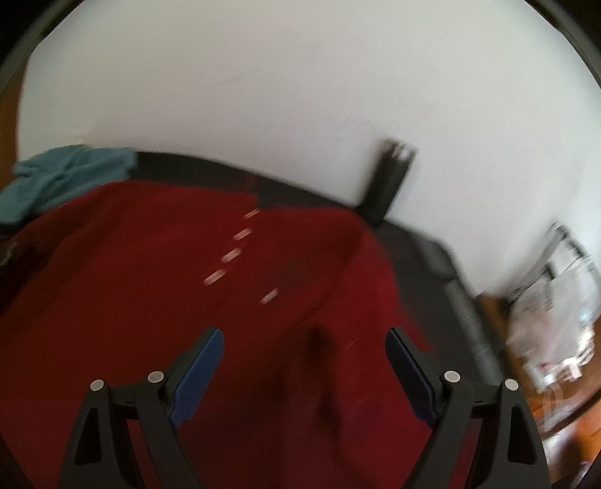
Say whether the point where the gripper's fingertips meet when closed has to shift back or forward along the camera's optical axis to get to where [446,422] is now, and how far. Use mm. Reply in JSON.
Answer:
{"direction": "back", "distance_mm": 84}

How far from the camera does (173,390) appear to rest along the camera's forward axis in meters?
0.060

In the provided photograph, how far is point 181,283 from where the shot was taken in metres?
0.170

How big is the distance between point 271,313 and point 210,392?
7.6 centimetres

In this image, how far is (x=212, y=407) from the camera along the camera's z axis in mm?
119

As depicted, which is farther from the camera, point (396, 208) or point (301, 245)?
point (396, 208)

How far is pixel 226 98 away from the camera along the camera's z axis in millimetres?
348

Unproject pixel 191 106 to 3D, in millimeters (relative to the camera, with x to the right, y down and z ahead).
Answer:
(-225, -326, 351)

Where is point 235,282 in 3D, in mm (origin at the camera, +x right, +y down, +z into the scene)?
(-55, 13, 186)

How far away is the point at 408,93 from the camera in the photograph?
0.328m

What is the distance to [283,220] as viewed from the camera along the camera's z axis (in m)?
0.256

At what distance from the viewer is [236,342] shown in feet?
0.501

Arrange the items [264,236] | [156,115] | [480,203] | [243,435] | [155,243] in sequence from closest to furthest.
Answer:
1. [243,435]
2. [155,243]
3. [264,236]
4. [156,115]
5. [480,203]

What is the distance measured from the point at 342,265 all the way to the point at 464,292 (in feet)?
1.048

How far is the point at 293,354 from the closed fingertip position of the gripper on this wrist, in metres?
0.039

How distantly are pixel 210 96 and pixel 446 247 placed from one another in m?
0.638

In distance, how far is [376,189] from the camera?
419 mm

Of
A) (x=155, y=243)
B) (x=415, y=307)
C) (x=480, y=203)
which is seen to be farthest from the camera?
(x=480, y=203)

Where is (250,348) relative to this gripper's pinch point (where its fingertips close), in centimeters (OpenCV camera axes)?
(-3.7, 2.1, 2.4)

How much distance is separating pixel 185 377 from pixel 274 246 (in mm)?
168

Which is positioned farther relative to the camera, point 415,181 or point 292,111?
point 415,181

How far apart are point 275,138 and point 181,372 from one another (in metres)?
0.444

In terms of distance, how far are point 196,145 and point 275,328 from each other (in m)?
0.435

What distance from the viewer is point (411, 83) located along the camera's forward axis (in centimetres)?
31.3

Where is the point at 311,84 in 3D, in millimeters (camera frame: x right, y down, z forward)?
(18, -339, 336)

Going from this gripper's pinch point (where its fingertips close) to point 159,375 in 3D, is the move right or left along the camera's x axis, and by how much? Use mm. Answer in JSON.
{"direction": "left", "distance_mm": 53}

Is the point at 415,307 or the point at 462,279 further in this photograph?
the point at 462,279
